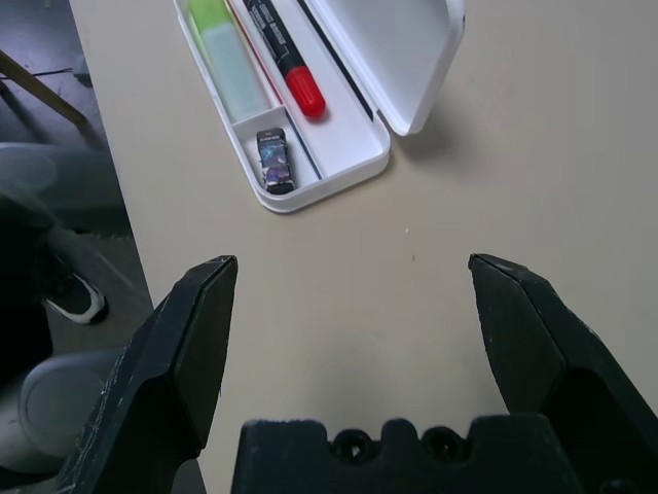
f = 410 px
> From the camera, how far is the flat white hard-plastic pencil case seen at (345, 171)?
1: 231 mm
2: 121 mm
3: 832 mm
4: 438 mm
1
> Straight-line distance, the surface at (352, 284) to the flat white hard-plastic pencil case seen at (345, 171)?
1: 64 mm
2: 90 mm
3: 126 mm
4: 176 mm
1
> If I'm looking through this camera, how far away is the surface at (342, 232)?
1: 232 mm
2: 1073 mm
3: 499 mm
1
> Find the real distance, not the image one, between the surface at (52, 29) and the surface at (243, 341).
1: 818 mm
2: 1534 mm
2
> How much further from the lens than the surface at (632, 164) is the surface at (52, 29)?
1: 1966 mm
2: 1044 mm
2
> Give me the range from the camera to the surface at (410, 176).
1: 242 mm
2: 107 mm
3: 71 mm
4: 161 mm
1
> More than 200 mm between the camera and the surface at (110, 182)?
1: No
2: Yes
2
